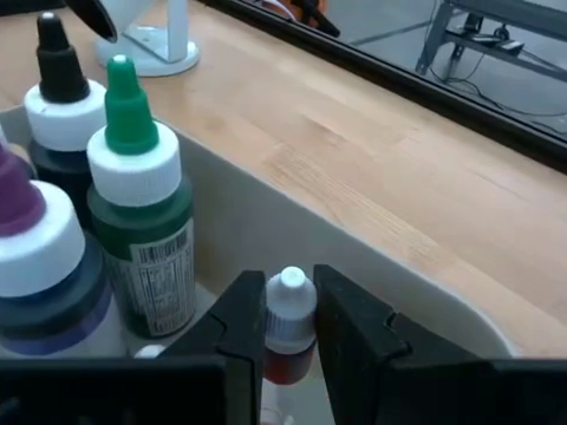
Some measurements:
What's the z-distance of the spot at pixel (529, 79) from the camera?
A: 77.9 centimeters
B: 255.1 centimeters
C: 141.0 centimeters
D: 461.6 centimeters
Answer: B
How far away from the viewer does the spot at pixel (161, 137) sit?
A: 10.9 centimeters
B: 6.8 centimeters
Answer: A
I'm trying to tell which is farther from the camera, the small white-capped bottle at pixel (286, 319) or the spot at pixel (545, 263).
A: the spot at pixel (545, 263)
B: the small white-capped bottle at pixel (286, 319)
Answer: A
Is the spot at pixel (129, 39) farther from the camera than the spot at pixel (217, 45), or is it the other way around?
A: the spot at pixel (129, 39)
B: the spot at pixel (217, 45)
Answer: B
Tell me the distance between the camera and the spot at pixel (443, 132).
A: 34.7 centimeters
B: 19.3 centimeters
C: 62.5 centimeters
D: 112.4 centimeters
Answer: A
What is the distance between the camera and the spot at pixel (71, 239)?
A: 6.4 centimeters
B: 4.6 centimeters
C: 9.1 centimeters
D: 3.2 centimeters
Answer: C
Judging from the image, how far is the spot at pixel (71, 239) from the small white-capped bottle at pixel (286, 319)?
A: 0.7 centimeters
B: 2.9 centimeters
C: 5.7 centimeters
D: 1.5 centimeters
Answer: C
